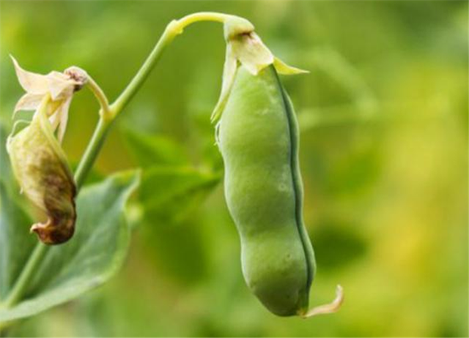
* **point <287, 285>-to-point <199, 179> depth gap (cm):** 7.4
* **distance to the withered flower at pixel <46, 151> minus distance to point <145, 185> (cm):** -8.2
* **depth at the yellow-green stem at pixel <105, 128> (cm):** 27.0
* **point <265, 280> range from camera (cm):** 25.7
